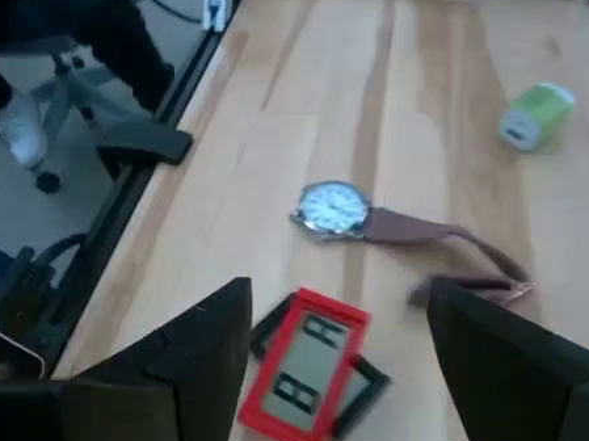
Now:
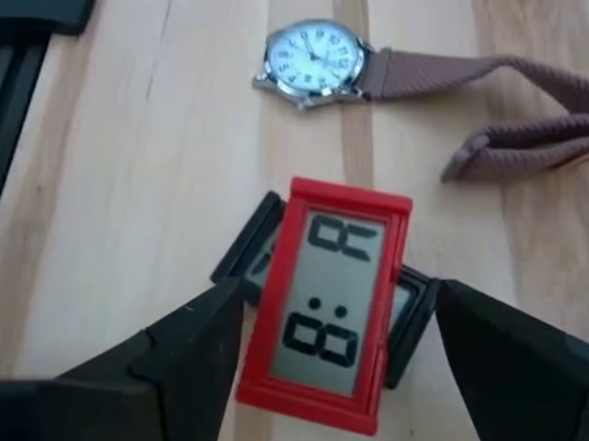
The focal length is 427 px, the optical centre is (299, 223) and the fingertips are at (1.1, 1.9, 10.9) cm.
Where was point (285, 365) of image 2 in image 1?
[271, 403]
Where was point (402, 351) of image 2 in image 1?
[351, 420]
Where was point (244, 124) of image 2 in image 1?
[279, 244]
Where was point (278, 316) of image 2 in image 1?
[273, 372]
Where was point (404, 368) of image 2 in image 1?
[349, 434]
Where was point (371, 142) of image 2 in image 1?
[364, 270]
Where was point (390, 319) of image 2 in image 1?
[344, 389]
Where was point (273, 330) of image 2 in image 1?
[268, 380]
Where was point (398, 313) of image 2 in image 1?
[354, 392]
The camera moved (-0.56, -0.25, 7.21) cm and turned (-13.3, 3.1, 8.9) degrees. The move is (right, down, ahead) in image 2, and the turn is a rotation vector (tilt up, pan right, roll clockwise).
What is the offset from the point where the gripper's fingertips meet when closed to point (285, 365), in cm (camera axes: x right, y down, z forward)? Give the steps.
In image 1: (271, 403)
Lens distortion: small
Without the rotation = (271, 403) rotated by (13.3, -3.1, -8.9) degrees = (269, 299)
Shift in y = 299 − 365 = -66 px
Pixels from centre = 299 − 223 = 76 px
Depth = (focal length × move down − pixels from centre × move ahead) ÷ shift = (427 × (-0.25) − 76 × 7.21) ÷ (-66) = (-106.75 − 547.96) ÷ (-66) = -654.71 ÷ (-66) = 9.9 cm
Right of the camera = (x − centre x) × depth ÷ focal length = (285 − 299) × 9.9 ÷ 427 = -0.3 cm
Down from the camera = (y − centre y) × depth ÷ focal length = (365 − 223) × 9.9 ÷ 427 = 3.3 cm
Offset = (right, down, depth) − fingertips = (-0.3, 3.3, 9.9) − (1.1, 1.9, 10.9) = (-1.4, 1.4, -1.0) cm
If I closed now, would that point be between the fingertips? maybe
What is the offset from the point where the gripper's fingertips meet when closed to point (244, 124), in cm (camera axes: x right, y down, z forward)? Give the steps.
In image 1: (279, 244)
Lens distortion: small
Without the rotation = (279, 244) rotated by (13.3, -3.1, -8.9) degrees = (251, 149)
Shift in y = 149 − 124 = 25 px
Pixels from centre = 149 − 223 = -74 px
Depth = (focal length × move down − pixels from centre × move ahead) ÷ shift = (427 × (-0.25) − (-74) × 7.21) ÷ 25 = (-106.75 − (-533.54)) ÷ 25 = 426.79 ÷ 25 = 17.1 cm
Right of the camera = (x − centre x) × depth ÷ focal length = (244 − 299) × 17.1 ÷ 427 = -2.2 cm
Down from the camera = (y − centre y) × depth ÷ focal length = (124 − 223) × 17.1 ÷ 427 = -4.0 cm
Offset = (right, down, depth) − fingertips = (-2.2, -4.0, 17.1) − (1.1, 1.9, 10.9) = (-3.3, -5.9, 6.2) cm
If I closed now, would that point be between the fingertips? no
